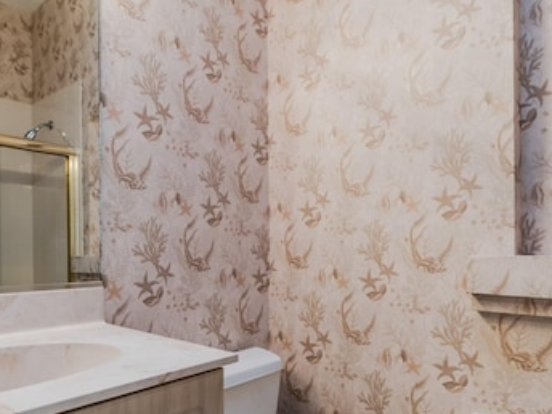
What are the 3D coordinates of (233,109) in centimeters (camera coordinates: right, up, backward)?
(-15, 34, -158)

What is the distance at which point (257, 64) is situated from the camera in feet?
5.56

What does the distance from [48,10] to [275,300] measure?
3.81ft

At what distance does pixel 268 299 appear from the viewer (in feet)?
5.42

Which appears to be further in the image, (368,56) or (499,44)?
(368,56)

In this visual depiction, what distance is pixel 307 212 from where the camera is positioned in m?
1.57

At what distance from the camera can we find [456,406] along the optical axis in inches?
46.5

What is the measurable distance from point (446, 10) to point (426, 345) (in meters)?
0.98

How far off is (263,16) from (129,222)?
1011 mm

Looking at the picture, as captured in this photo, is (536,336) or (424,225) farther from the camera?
(424,225)

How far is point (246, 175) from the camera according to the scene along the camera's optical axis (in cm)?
160

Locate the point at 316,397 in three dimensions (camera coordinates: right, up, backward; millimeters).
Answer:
(150, -701, -1489)

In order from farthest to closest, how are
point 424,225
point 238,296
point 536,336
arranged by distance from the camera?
point 238,296 → point 424,225 → point 536,336

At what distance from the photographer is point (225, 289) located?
1483 mm

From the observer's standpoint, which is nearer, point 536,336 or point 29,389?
point 29,389

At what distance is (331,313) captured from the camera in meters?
1.48

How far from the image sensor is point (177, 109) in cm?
139

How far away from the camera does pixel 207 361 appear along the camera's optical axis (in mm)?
764

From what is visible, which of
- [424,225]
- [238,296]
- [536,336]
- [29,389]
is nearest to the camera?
[29,389]

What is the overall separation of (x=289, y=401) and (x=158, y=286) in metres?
0.71

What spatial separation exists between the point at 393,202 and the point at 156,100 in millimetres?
803

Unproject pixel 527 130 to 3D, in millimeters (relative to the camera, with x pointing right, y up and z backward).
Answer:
(691, 202, -1198)

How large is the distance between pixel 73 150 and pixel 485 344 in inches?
49.6
